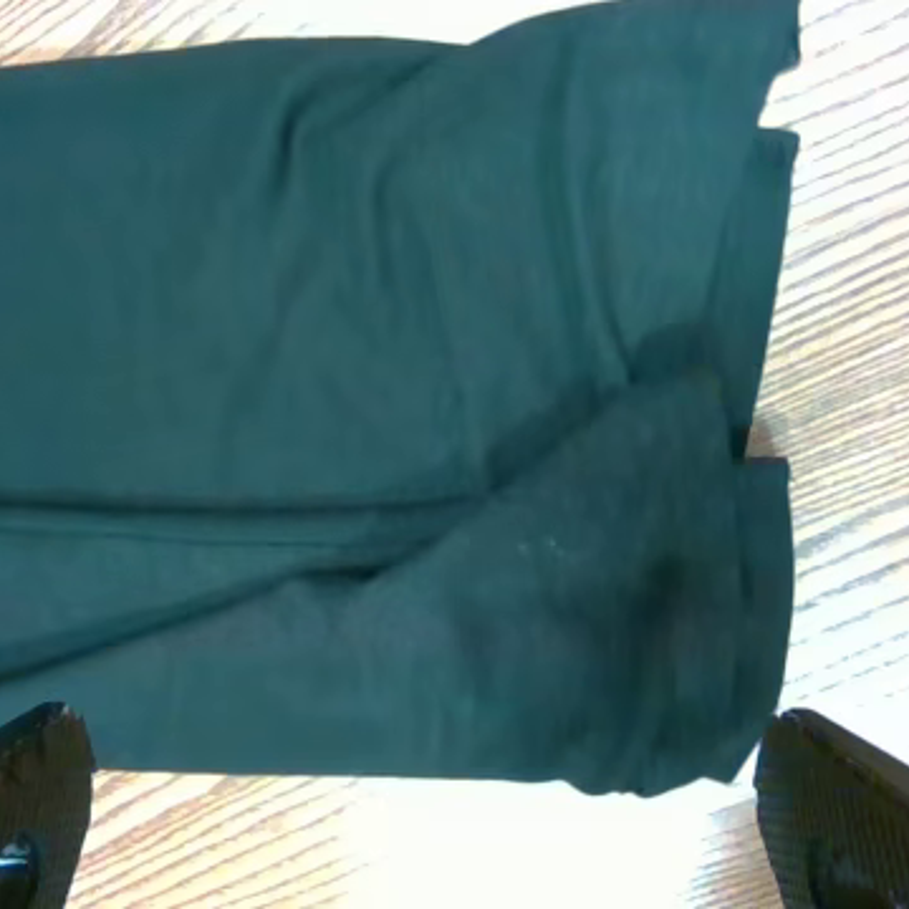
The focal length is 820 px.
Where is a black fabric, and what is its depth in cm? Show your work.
Position in the image: (190, 369)
Endpoints: (208, 49), (208, 768)
Size in the image = 768 - 49 = 719 px
True size ~ 28.8 cm
Distance = focal length * true size / size in the image = 820 * 28.8 / 719 = 32.8 cm
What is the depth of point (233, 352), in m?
0.322
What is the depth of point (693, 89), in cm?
26.8
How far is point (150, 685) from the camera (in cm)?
34.2
